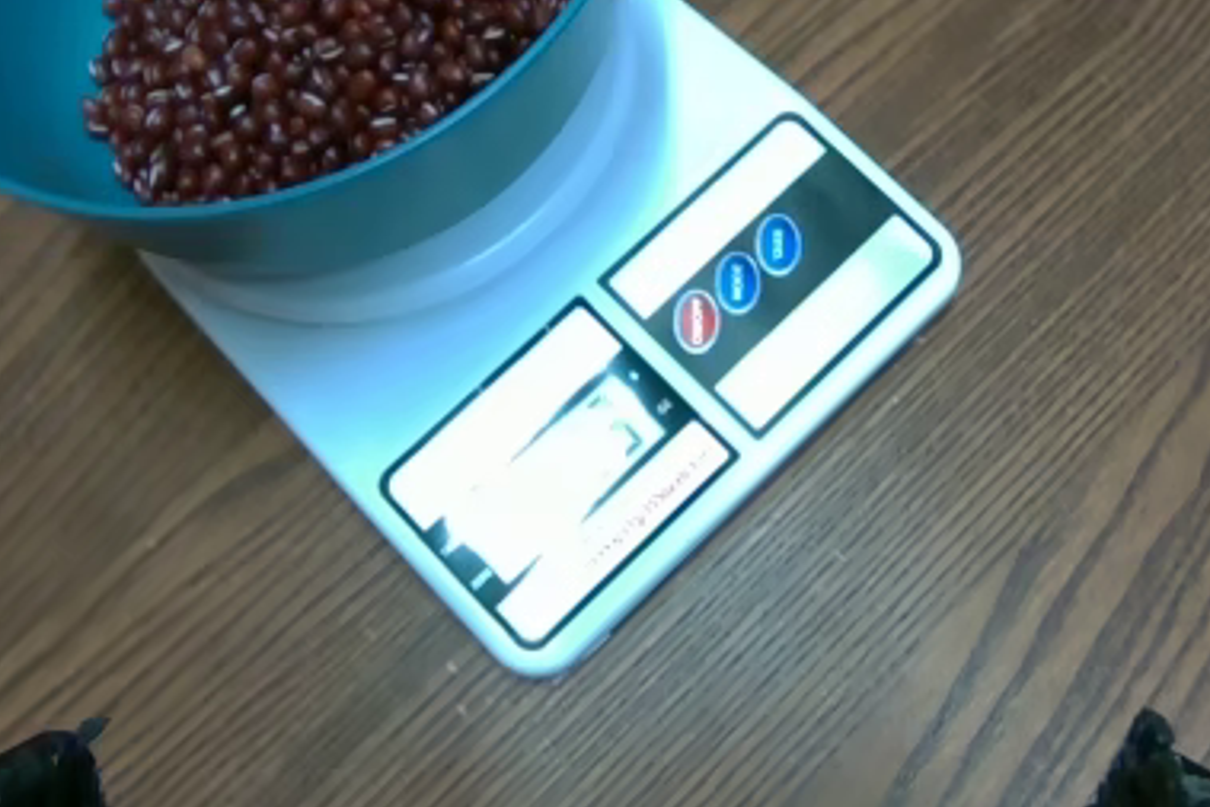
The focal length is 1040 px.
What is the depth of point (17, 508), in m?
0.276
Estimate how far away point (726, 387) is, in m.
0.250
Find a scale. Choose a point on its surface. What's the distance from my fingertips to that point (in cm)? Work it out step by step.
Where the fingertips would meet: at (606, 794), depth ≈ 9.5 cm
Scale: at (553, 381), depth ≈ 25.1 cm
Forward = object depth - fingertip depth = 25.1 - 9.5 = 15.6 cm
Right of the fingertips ≈ -1.4 cm
Down from the fingertips ≈ -4.5 cm
Straight-line distance = √(forward² + right² + down²) = √(15.6² + (-1.4)² + (-4.5)²) = 16.3 cm
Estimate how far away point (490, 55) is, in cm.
23.9
